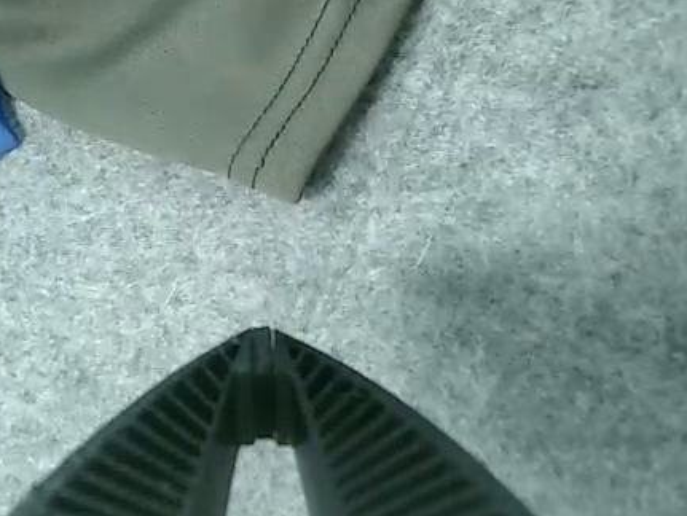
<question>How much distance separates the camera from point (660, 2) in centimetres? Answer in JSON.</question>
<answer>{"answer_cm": 17}</answer>
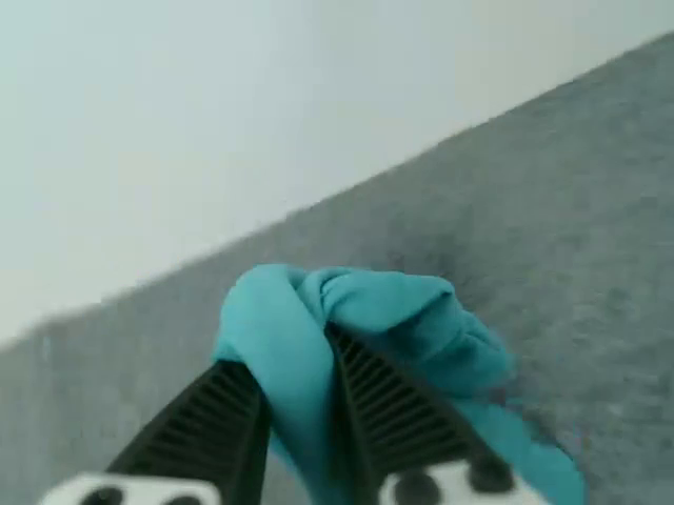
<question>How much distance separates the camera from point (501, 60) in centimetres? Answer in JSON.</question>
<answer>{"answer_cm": 44}</answer>
